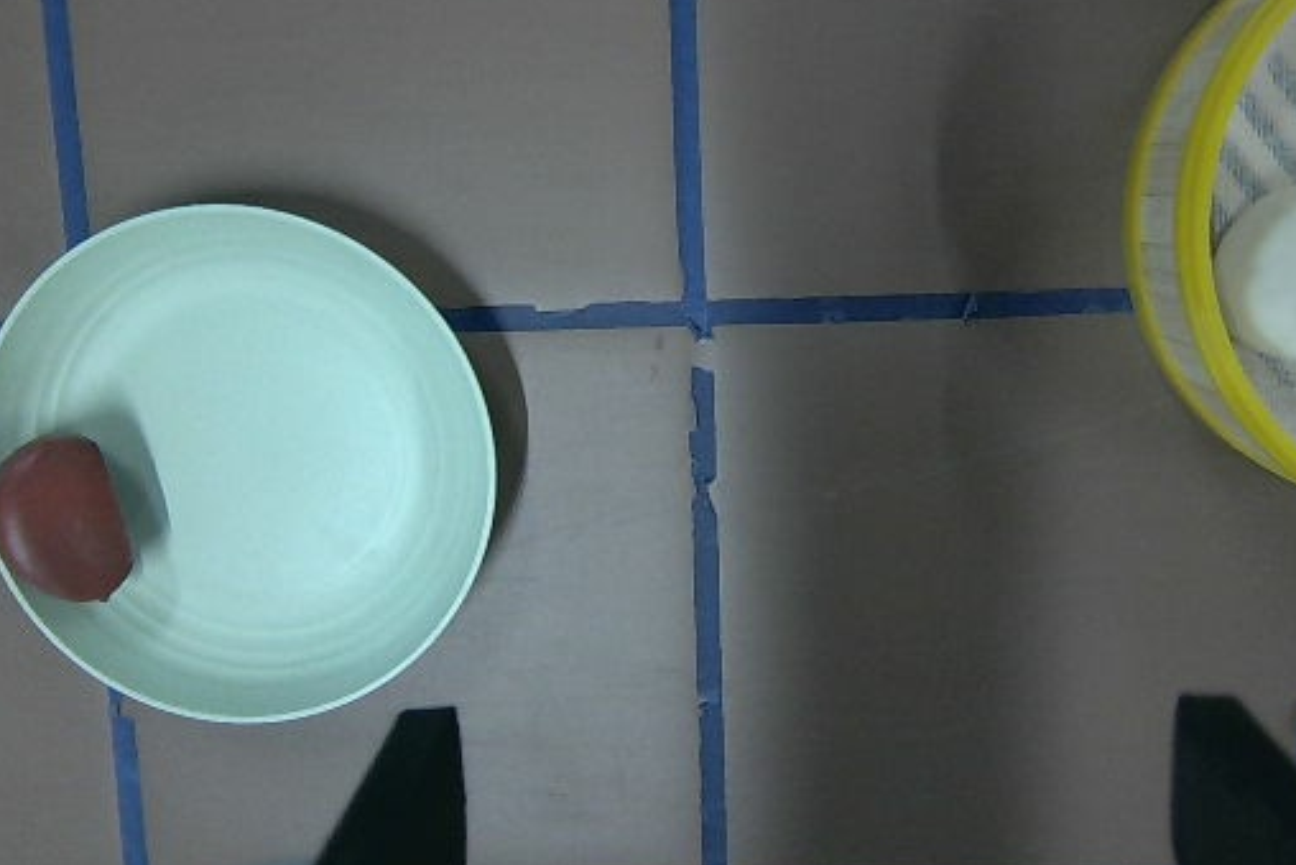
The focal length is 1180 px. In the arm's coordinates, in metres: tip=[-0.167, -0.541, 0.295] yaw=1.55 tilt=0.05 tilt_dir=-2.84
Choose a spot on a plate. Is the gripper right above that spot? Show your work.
Plate: at (279, 399)
Where the gripper would land: (769, 406)
Error right in the image ≈ -0.193 m
Error up in the image ≈ 0.007 m
Image right, in the arm's axes = (cos(yaw), sin(yaw)) = (cos(1.55), sin(1.55)) = (0.021, 1.000)
Image up, in the arm's axes = (-sin(yaw), cos(yaw)) = (-1.000, 0.021)
Move = error right * image right + error up * image up = -0.193 * (0.021, 1.000) + 0.007 * (-1.000, 0.021) = (-0.011, -0.193) m
Target = tip + move = (-0.167, -0.541) + (-0.011, -0.193) = (-0.178, -0.734) m
Distance to move = sqrt((-0.011)^2 + (-0.193)^2) = 0.193 m
Lined up (within 0.02 m)? 0.193 >= 0.02, so no
